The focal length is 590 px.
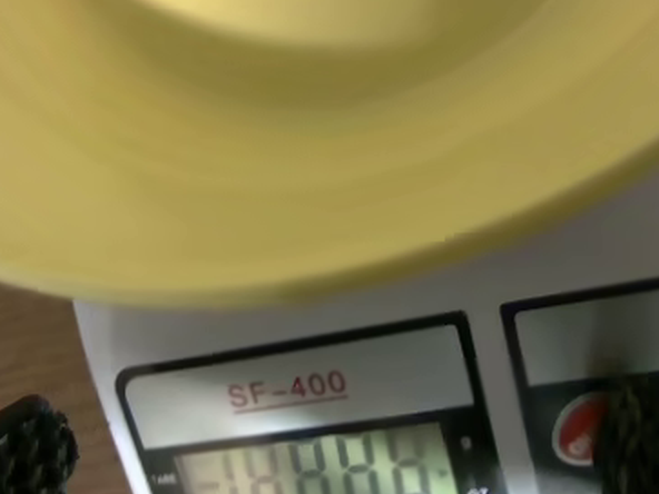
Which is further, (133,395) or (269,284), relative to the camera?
(133,395)

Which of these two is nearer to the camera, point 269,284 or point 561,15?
point 269,284

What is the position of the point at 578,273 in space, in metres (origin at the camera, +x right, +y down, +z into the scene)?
(0.039, 0.004, 0.092)

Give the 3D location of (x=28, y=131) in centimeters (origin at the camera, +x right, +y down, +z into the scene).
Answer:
(-3.2, -1.2, 6.2)

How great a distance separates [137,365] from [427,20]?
81 millimetres

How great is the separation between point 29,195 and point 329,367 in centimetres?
6.4

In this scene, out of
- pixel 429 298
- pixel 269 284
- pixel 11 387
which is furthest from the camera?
pixel 11 387

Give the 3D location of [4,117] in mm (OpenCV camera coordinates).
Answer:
(-35, -14, 63)

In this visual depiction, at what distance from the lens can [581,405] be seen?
0.320 ft

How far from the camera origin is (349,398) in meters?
0.106

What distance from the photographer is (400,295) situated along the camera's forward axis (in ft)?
0.326

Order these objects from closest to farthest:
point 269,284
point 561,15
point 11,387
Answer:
point 269,284, point 561,15, point 11,387

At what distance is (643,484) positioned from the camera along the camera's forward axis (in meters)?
0.083

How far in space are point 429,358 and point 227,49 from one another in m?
0.059

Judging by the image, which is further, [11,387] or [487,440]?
[11,387]

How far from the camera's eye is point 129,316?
0.365 feet

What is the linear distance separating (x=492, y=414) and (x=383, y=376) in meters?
0.019

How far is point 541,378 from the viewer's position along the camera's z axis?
0.098 metres

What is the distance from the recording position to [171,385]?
11.3 centimetres

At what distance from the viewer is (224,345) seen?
10.8 cm

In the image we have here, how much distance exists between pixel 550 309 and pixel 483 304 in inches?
0.41

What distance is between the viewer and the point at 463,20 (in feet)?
0.246

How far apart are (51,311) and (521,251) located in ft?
0.359
